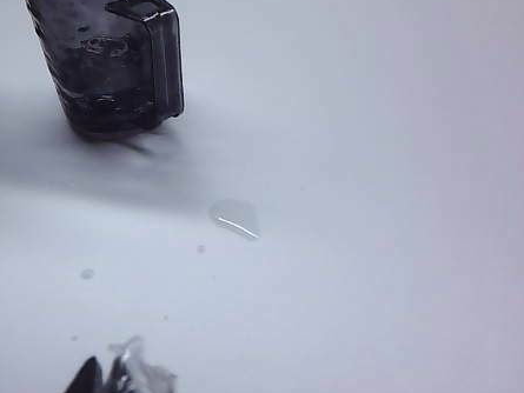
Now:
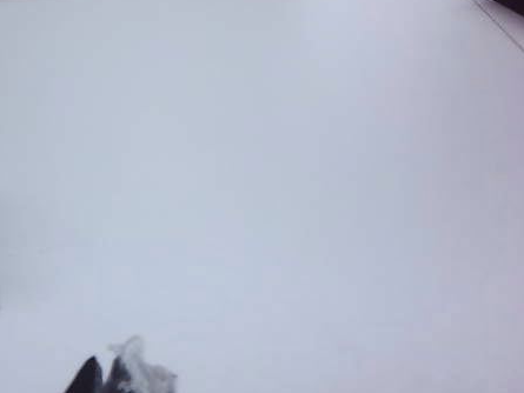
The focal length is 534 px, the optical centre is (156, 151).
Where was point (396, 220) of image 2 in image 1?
out of view
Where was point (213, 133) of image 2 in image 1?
[509, 101]
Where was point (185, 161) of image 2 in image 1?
[473, 127]
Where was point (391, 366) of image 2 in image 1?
out of view
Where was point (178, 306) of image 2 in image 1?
[469, 285]
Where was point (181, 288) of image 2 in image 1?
[474, 267]
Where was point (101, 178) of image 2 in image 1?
[368, 125]
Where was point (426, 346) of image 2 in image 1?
out of view
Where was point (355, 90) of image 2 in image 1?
out of view
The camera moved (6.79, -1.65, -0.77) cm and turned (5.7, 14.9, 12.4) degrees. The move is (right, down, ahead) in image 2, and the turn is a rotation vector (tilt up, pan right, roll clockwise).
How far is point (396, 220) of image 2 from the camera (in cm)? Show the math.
Same point in image 1: out of view, so can't triangulate
Depth by eye: about 26.7 cm
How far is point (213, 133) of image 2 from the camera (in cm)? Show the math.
Same point in image 1: (509, 101)
Lens distortion: small
Without the rotation = (509, 101) rotated by (-5.7, -14.9, -12.4) degrees = (323, 106)
Parallax in x = 323 - 213 = 110 px
Pixels from centre = 323 - 156 = 167 px
Depth = (focal length * move right - pixels from centre * move ahead) / parallax = (534 * 6.79 - 167 * (-0.77)) / 110 = (3625.86 - (-128.59)) / 110 = 3754.45 / 110 = 34.1 cm
